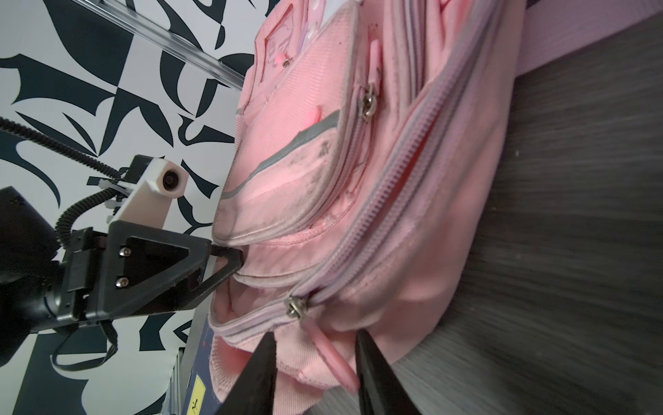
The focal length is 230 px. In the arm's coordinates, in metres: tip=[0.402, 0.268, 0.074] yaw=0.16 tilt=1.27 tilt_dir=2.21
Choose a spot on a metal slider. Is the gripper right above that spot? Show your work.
Metal slider: at (296, 308)
Going straight down, the gripper lands at: (315, 341)
Gap right in the image: about 0.003 m
Gap up in the image: about 0.011 m
Image right, in the arm's axes = (cos(yaw), sin(yaw)) = (cos(0.16), sin(0.16)) = (0.987, 0.159)
Image up, in the arm's axes = (-sin(yaw), cos(yaw)) = (-0.159, 0.987)
Move = gap right * image right + gap up * image up = 0.003 * (0.987, 0.159) + 0.011 * (-0.159, 0.987) = (0.001, 0.011) m
Target = tip + move = (0.402, 0.268) + (0.001, 0.011) = (0.403, 0.279) m
Length of the move = sqrt(0.001^2 + 0.011^2) = 0.011 m
Lined up (within 0.02 m)? 0.011 < 0.02, so yes
